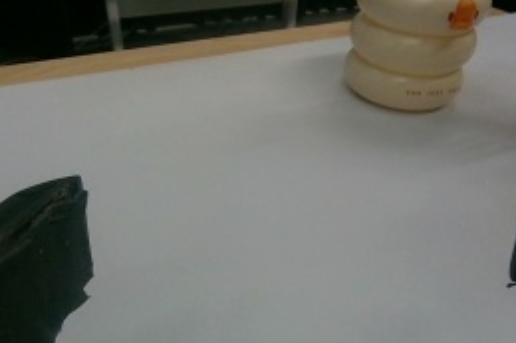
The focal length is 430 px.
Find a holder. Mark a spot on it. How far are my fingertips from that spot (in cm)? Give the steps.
Where the fingertips would meet: at (296, 207), depth ≈ 11.4 cm
Holder: at (417, 34), depth ≈ 32.4 cm
Forward = object depth - fingertip depth = 32.4 - 11.4 = 21.0 cm
Right of the fingertips ≈ 10.9 cm
Down from the fingertips ≈ -11.7 cm
Total distance = √(forward² + right² + down²) = √(21.0² + 10.9² + (-11.7)²) = 26.4 cm
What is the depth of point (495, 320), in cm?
20.5
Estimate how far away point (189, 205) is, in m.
0.260
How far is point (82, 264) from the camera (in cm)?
8.4
